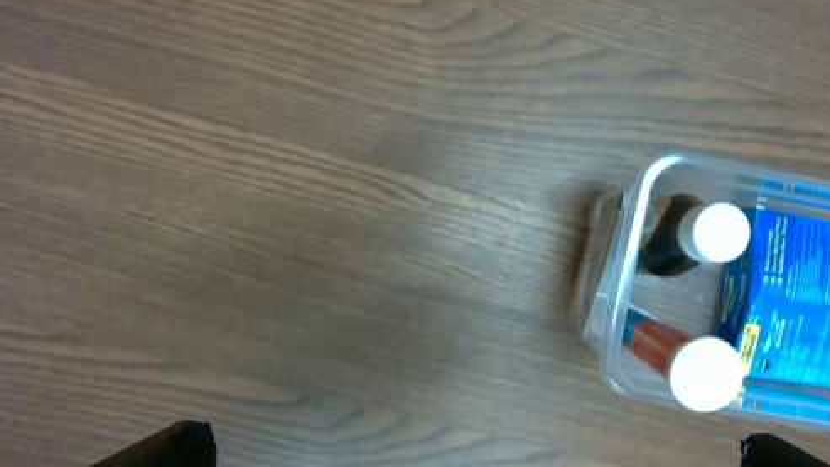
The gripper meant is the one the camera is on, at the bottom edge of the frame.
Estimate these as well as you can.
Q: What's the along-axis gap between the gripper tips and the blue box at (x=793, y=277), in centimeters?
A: 24.4 centimeters
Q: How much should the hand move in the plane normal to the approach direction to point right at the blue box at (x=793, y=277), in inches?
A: right: 8.2 inches and down: 3.7 inches
